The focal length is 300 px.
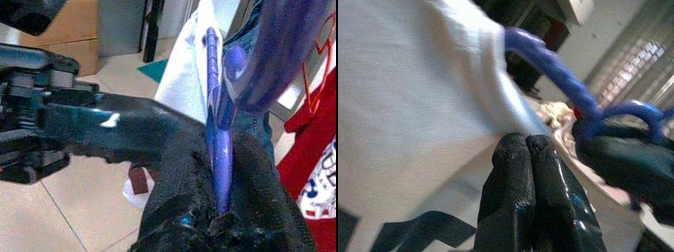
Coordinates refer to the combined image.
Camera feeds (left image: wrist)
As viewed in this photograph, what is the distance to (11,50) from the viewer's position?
0.13 meters

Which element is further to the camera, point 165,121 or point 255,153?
point 165,121

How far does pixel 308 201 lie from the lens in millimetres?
559

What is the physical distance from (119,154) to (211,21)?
0.240 ft

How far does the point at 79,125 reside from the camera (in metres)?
0.13

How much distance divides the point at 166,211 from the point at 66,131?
0.258ft

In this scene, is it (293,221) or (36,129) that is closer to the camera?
(293,221)

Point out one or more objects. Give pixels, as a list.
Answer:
- blue hanger (219, 134)

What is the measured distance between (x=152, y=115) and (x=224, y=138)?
5.1 centimetres

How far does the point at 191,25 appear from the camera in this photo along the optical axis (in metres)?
0.15

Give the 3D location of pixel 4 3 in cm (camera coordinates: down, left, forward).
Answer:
(-5.1, 6.8, 13.0)

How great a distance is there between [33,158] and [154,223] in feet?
0.30

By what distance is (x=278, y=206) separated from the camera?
6.0 cm

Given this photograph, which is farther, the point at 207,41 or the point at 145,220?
the point at 207,41

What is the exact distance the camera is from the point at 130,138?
123mm

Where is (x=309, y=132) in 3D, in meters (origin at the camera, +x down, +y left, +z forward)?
(0.015, -0.294, 0.604)

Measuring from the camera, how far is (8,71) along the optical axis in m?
0.13

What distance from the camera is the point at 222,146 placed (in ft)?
0.24
